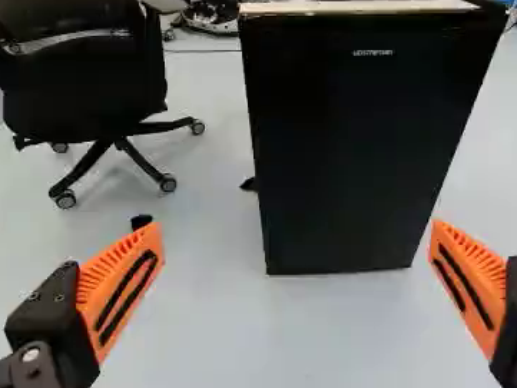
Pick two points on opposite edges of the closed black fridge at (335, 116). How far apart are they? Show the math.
Physical size ≈ 44.4 cm
Endpoints: (249, 116), (469, 116)
Size in pixels = 469 − 249 = 220 px
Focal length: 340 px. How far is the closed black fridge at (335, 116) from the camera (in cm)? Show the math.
Depth = focal length × physical size ÷ size in pixels = 340 × 44.4 ÷ 220 = 68.6 cm
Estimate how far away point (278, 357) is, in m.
0.870
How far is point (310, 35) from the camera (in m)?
0.575
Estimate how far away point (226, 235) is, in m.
1.160
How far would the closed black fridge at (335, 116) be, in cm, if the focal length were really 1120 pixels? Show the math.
Depth = focal length × physical size ÷ size in pixels = 1120 × 44.4 ÷ 220 = 226.0 cm
